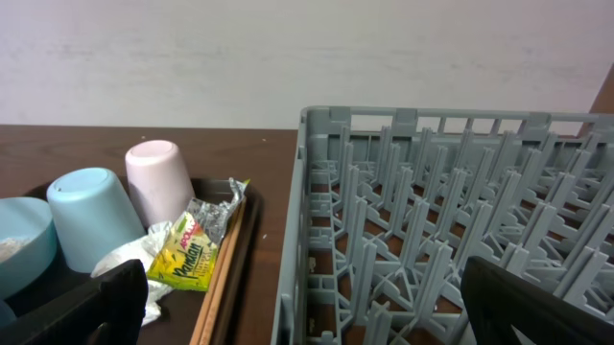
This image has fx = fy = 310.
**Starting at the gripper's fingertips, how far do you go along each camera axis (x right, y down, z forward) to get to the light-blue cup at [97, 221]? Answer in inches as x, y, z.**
(-7.5, 0.5, 7.4)

